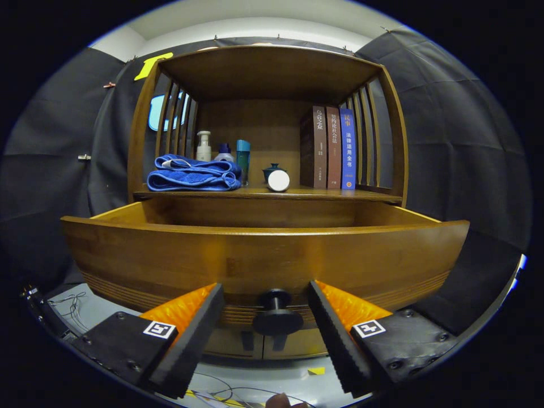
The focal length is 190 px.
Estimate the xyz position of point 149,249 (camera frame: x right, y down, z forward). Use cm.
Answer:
(-10.6, 4.4, 13.2)

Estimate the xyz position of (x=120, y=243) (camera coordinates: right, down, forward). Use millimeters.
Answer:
(-144, 41, 129)

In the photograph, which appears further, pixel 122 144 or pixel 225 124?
pixel 122 144

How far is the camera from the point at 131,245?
0.130m

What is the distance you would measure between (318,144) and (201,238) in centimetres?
43.8

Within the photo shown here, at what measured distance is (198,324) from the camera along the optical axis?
0.074 meters

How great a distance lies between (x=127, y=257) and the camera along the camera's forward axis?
0.433 feet

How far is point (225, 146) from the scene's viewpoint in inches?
20.62

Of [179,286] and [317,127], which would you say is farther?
[317,127]

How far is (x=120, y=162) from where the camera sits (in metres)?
0.878

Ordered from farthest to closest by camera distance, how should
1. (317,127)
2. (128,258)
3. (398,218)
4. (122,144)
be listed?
(122,144)
(317,127)
(398,218)
(128,258)

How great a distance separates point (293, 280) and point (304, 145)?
1.739 feet

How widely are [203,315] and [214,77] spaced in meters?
0.599

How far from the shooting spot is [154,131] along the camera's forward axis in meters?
0.853

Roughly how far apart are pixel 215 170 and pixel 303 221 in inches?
8.48

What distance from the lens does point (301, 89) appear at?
0.490 m

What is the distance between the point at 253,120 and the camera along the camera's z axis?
618mm

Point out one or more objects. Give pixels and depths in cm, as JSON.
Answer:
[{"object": "knob", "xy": [277, 317], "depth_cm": 10.7}, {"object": "drawer", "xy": [262, 258], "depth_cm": 13.8}]
